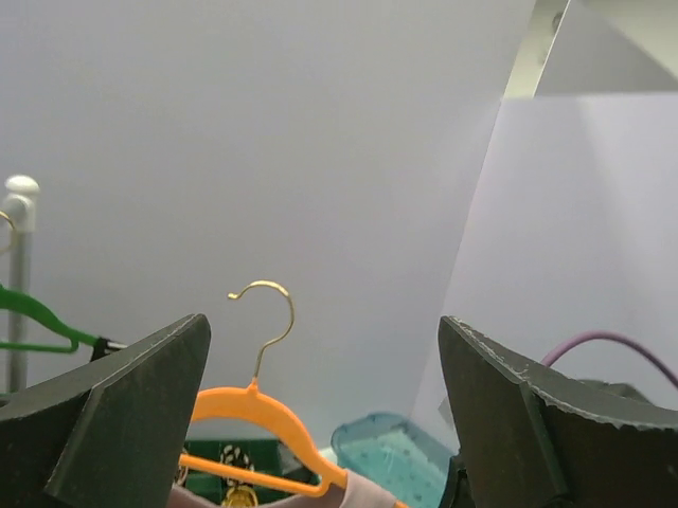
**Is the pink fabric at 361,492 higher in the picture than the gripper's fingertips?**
nope

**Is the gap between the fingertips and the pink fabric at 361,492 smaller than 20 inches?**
yep

